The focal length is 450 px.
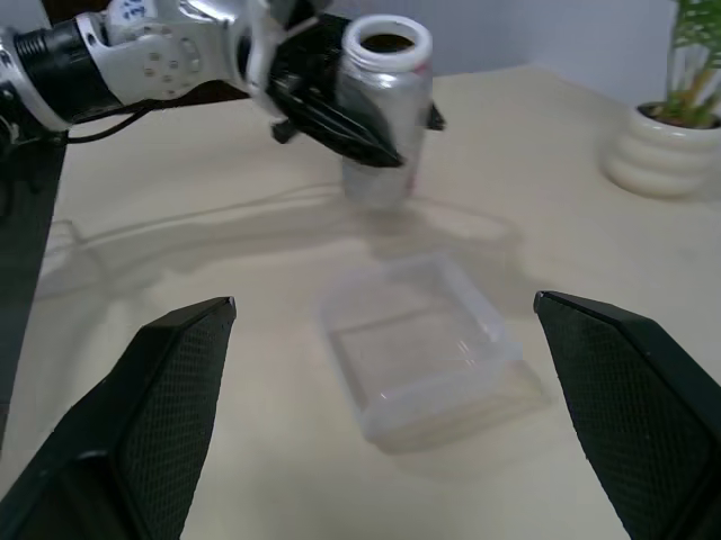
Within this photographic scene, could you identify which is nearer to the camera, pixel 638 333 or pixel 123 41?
pixel 638 333

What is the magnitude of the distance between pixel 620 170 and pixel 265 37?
0.409 metres

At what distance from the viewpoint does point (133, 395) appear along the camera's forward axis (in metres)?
0.061

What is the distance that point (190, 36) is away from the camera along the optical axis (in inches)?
10.68

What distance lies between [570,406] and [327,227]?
0.332 metres

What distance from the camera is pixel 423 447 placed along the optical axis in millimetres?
245

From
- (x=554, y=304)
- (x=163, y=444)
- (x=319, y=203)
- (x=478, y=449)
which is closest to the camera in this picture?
(x=163, y=444)

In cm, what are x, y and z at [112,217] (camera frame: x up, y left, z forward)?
(4.8, 22.6, 41.2)

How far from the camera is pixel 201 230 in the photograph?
399 mm

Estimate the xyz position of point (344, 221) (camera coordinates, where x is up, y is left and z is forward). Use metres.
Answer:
(0.045, 0.008, 0.414)

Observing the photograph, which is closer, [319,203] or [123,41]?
[123,41]

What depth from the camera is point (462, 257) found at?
0.374 m

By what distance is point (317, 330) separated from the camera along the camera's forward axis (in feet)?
1.016

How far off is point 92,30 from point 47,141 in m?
0.094

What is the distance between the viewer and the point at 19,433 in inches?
9.93

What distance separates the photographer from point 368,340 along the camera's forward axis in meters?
0.303

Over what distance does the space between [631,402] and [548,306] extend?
32 mm

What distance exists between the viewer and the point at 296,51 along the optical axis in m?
0.261

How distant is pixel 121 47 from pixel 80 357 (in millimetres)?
201

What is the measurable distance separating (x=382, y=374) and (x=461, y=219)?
0.199 meters

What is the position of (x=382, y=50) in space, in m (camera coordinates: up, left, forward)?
(0.127, -0.017, 0.255)

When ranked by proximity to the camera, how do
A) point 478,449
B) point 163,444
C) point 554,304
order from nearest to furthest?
1. point 163,444
2. point 554,304
3. point 478,449
